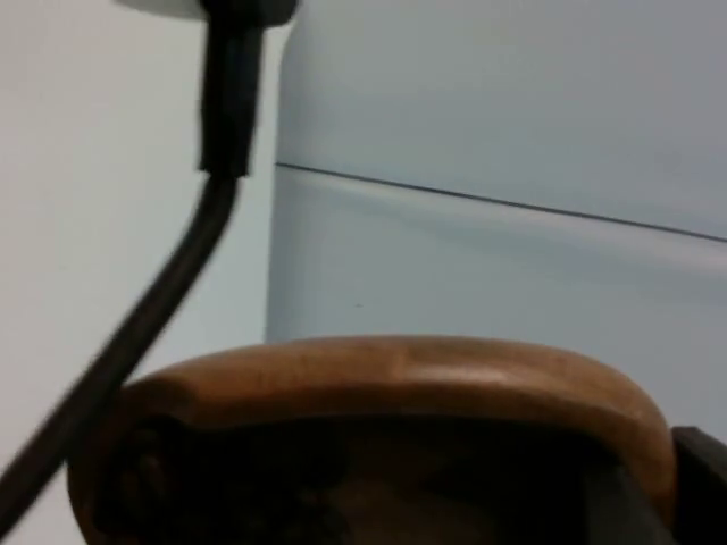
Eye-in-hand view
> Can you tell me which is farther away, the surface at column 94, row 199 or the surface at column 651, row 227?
The surface at column 651, row 227.
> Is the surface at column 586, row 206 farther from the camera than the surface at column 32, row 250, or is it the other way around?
The surface at column 586, row 206.
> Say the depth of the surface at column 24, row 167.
36.7 cm.
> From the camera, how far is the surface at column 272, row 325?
66.6 cm.
